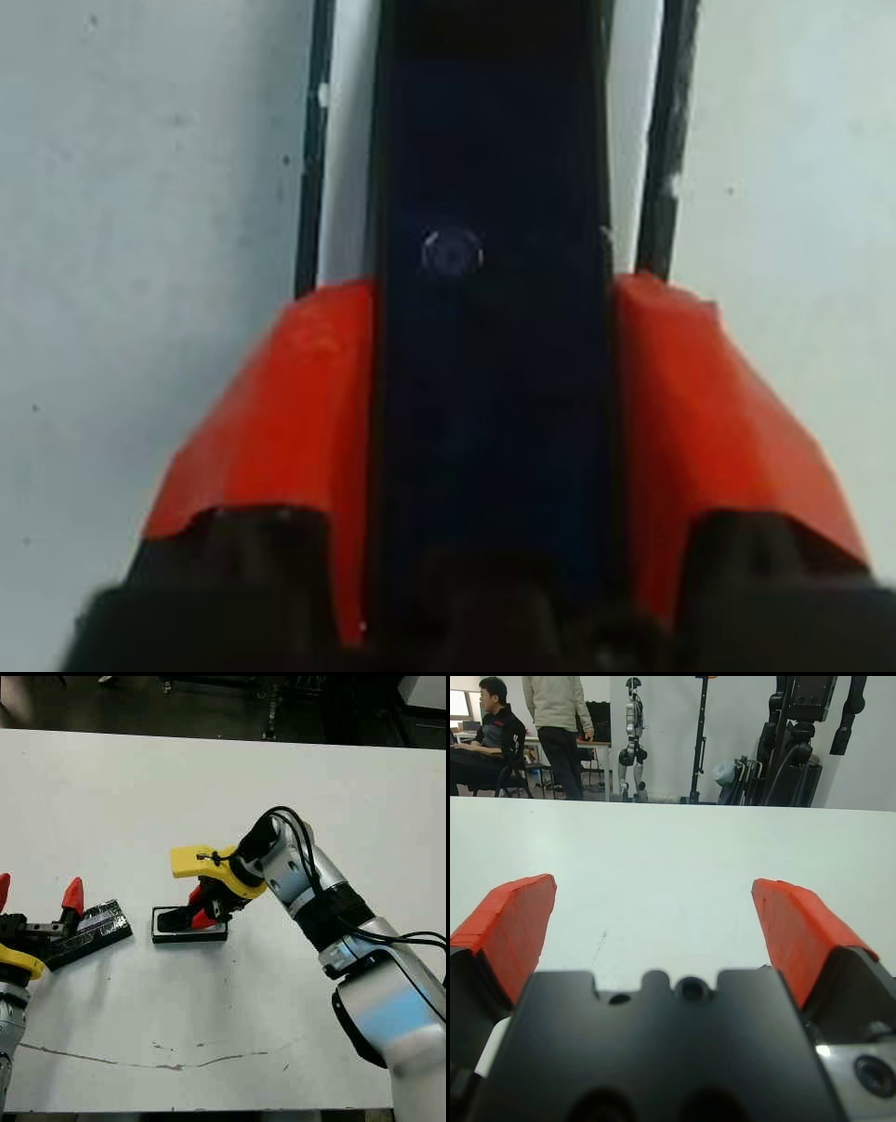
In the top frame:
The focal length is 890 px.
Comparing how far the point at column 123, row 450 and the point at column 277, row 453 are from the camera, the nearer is the point at column 277, row 453.
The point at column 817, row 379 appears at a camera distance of 147 mm.
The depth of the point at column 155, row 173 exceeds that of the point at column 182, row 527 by 63 mm.
